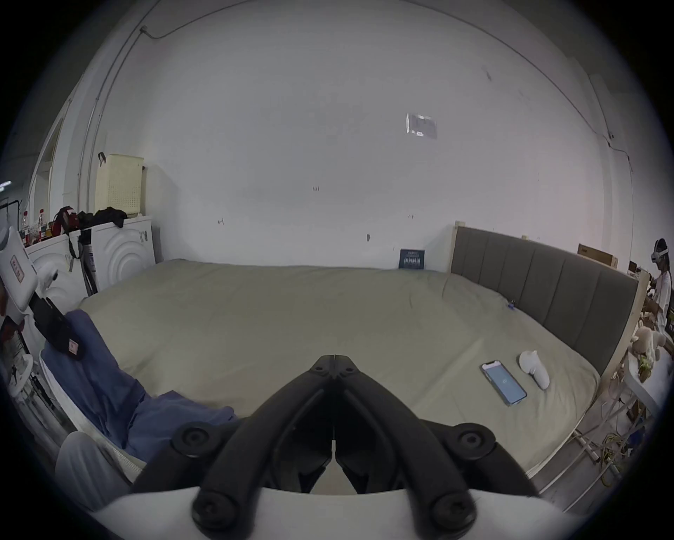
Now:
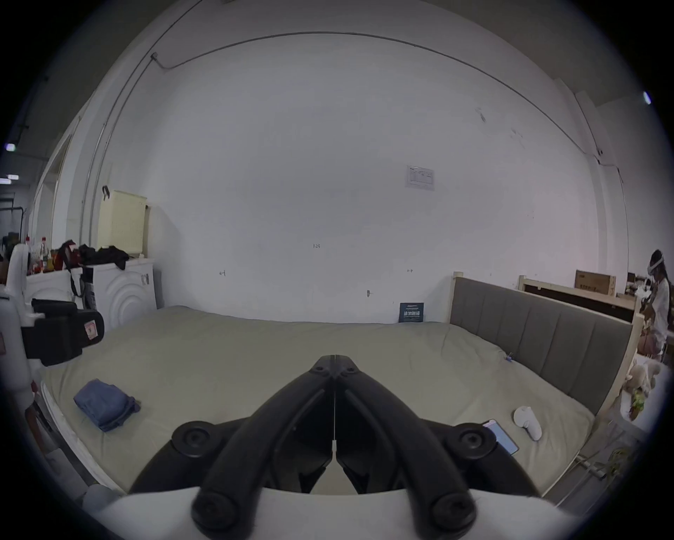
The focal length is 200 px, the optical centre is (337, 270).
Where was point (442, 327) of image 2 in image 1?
[443, 275]
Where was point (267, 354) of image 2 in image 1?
[263, 291]
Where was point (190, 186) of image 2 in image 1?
[187, 141]
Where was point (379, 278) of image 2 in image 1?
[379, 223]
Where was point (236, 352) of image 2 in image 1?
[232, 291]
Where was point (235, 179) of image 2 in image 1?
[232, 129]
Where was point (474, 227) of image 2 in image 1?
[476, 180]
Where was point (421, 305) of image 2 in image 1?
[422, 252]
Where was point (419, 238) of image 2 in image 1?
[420, 184]
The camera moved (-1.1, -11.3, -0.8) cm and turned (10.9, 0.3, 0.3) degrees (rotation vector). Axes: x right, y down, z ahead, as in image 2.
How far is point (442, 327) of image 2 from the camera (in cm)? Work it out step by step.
In image 1: (443, 275)
Lens distortion: too large to triangulate
Estimated depth ≈ 108.3 cm
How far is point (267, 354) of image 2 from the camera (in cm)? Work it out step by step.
In image 1: (263, 291)
Lens distortion: too large to triangulate
Estimated depth ≈ 73.9 cm
